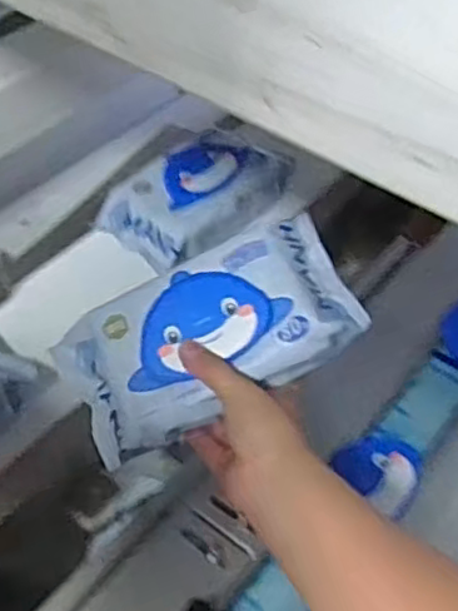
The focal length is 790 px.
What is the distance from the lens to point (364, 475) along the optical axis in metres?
0.622

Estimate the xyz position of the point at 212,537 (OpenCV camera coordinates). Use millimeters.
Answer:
(-10, 169, 599)

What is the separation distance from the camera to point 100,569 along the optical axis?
1.953ft

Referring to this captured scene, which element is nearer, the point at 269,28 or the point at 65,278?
the point at 269,28

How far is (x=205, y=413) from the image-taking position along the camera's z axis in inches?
21.60

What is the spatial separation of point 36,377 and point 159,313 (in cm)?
19.9

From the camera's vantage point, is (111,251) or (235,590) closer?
(235,590)

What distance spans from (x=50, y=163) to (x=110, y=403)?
748 millimetres

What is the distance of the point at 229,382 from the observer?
0.528 metres

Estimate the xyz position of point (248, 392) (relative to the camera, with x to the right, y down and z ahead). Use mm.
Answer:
(14, 56, 521)

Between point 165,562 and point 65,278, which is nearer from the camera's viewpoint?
point 165,562

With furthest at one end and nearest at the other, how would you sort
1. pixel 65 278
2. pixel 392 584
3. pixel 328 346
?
pixel 65 278 > pixel 328 346 > pixel 392 584

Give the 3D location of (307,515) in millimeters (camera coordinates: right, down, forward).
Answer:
(46, 121, 465)

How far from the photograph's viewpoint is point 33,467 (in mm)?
709

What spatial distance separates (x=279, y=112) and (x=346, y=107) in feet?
0.086

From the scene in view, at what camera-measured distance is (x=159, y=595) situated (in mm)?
577

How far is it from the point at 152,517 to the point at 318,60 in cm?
48.0

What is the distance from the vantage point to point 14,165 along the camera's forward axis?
125.0 centimetres

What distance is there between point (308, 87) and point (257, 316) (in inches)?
14.07

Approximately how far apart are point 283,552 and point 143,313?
200 millimetres

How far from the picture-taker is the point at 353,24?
0.607 ft

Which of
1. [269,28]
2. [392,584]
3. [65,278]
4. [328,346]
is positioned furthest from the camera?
[65,278]

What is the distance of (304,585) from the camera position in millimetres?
459
